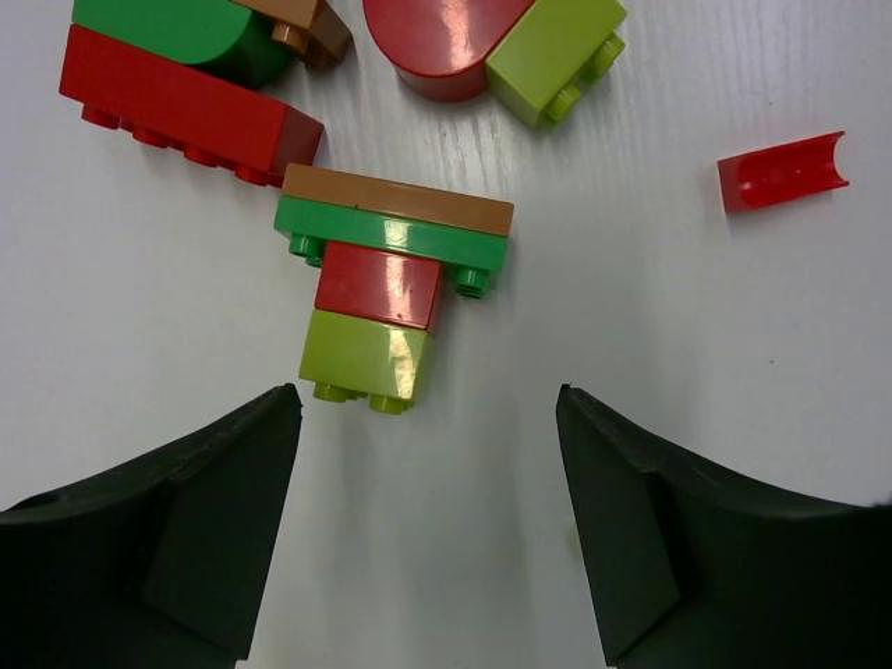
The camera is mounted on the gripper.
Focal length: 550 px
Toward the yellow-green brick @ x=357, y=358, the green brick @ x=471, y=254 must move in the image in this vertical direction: down.
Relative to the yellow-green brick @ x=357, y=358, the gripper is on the right.
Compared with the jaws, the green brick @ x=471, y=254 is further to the right in the image.
